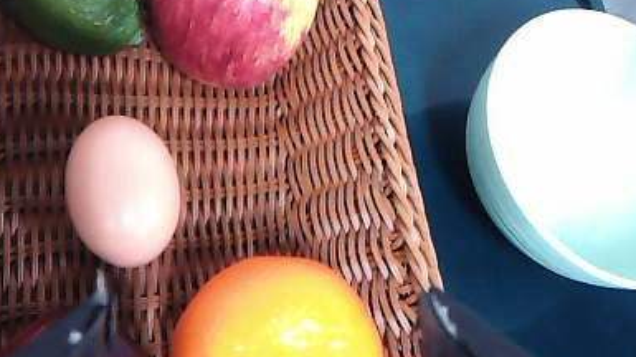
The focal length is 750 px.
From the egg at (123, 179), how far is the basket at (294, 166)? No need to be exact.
10 centimetres.
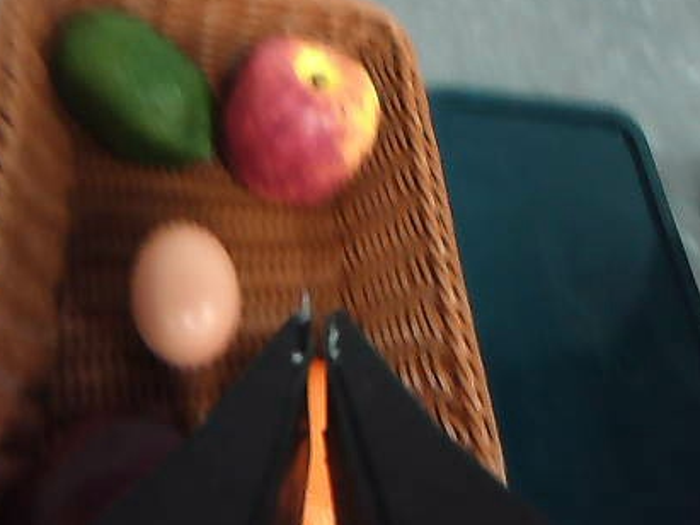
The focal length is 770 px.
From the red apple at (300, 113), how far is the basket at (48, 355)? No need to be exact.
14 centimetres.
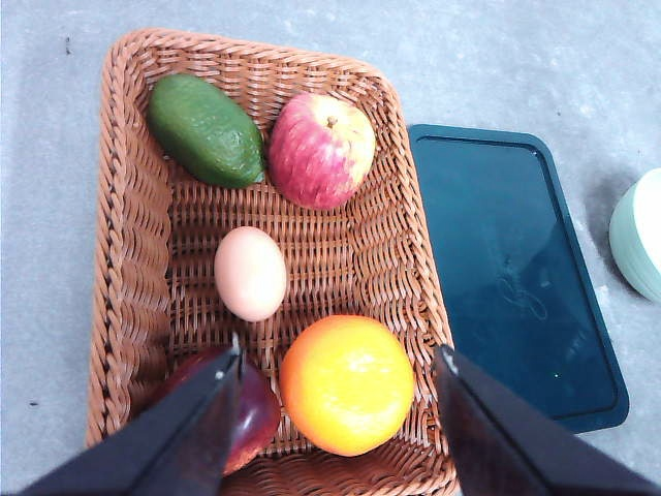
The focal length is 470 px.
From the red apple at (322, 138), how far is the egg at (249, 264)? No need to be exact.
9 centimetres.
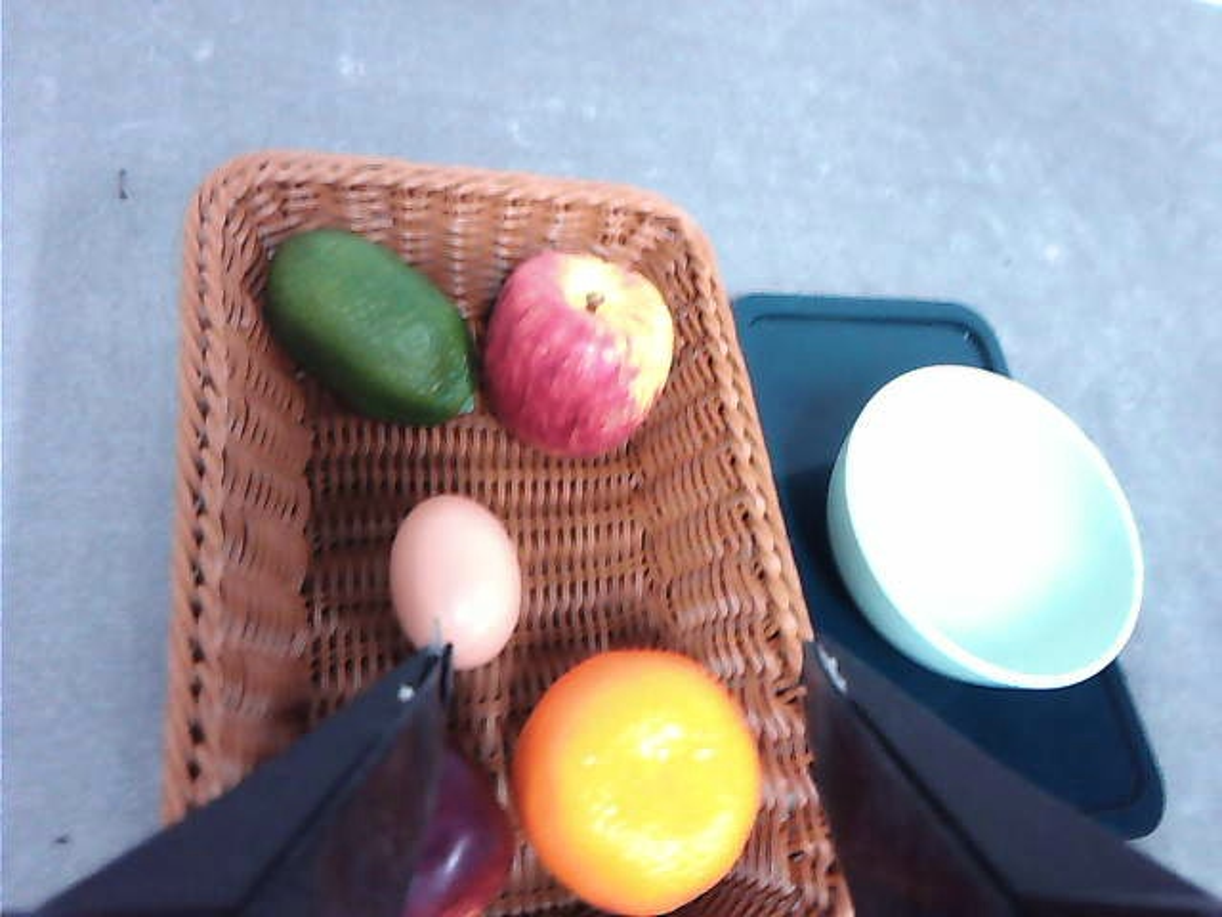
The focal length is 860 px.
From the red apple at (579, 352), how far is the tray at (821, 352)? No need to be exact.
18 centimetres.
